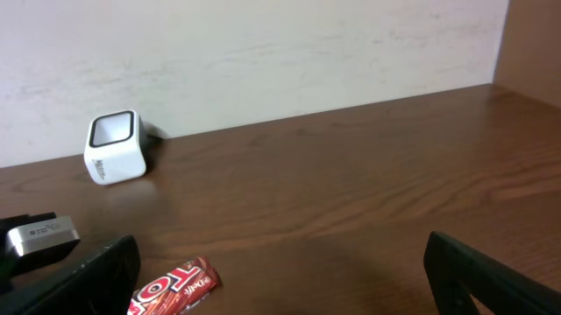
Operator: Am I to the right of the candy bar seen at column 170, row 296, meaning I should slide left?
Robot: yep
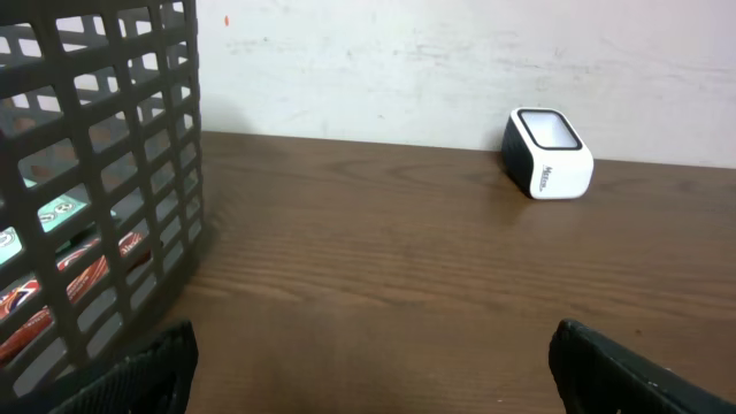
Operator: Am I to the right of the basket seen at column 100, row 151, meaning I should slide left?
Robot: yep
